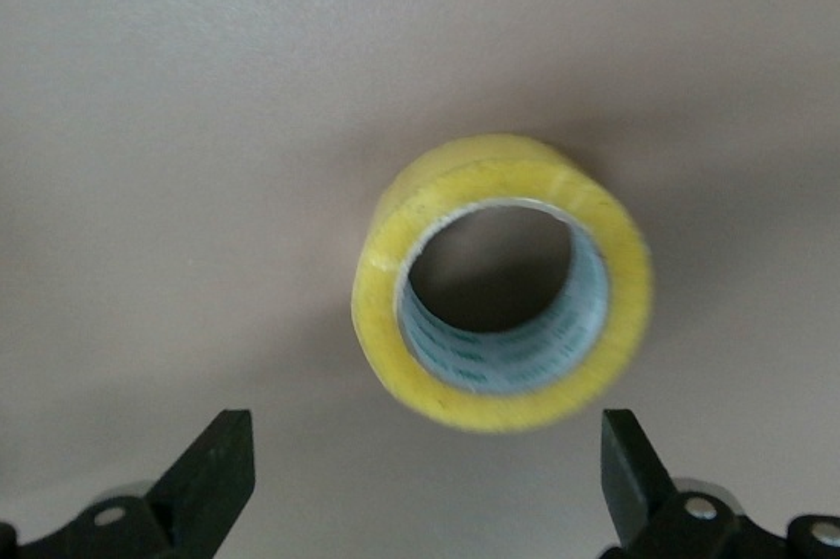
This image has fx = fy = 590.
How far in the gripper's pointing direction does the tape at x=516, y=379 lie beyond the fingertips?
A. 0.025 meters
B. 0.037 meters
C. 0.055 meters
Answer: C
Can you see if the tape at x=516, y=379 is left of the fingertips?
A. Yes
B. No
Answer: B
